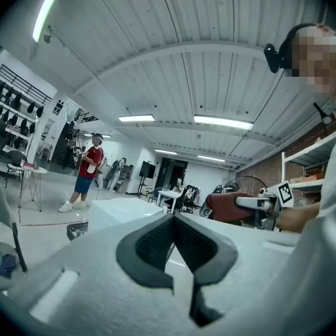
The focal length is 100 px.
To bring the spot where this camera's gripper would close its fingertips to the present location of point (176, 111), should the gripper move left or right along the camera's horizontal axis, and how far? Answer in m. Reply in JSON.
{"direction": "right", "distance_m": 0.191}

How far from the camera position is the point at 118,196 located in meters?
3.694

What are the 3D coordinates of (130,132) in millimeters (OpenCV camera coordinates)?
(-1880, -1760, 4593)

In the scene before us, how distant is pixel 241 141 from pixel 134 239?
12.239 feet

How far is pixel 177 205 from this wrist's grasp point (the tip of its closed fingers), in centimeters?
323.8

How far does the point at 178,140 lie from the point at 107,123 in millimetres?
3135

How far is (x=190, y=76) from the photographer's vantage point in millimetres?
1327

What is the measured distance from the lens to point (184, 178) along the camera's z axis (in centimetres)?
472.8

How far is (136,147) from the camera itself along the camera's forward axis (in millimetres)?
4801

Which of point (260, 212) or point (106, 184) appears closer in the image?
point (260, 212)

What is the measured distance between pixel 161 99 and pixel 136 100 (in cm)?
75.8

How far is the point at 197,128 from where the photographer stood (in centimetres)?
266.4

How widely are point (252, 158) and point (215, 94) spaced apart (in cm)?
361.9

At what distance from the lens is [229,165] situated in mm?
4312

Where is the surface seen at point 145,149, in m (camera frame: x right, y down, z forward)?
(-1.155, -0.948, 4.926)

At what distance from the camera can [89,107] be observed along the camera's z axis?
2734mm

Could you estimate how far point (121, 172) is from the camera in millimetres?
4646

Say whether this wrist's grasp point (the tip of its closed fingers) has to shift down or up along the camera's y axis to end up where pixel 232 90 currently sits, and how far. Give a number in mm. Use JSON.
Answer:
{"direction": "up", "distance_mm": 1452}

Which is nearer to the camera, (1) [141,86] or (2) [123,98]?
(1) [141,86]

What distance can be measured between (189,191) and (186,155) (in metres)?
1.754

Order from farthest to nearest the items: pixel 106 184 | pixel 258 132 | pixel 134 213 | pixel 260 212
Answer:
1. pixel 106 184
2. pixel 258 132
3. pixel 134 213
4. pixel 260 212

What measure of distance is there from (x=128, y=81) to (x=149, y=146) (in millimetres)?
3534

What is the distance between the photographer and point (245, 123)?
1.493m

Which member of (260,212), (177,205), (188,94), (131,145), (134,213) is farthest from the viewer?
(131,145)

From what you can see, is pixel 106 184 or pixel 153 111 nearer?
pixel 153 111

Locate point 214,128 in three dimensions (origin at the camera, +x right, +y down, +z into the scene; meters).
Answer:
(1.321, -1.128, 2.505)

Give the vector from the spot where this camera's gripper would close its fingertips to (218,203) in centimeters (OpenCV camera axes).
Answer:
(13.2, 5.4, 15.2)
